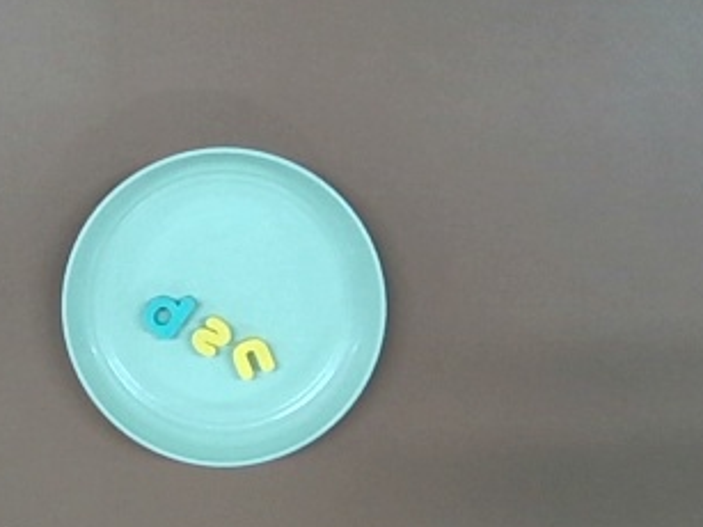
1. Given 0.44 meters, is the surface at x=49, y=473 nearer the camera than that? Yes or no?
No
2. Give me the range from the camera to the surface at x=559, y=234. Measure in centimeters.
58.3
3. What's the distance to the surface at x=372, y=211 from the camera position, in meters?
0.566
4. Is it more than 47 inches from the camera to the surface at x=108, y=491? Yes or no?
No
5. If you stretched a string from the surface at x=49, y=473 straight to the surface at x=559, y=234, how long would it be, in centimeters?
36.5
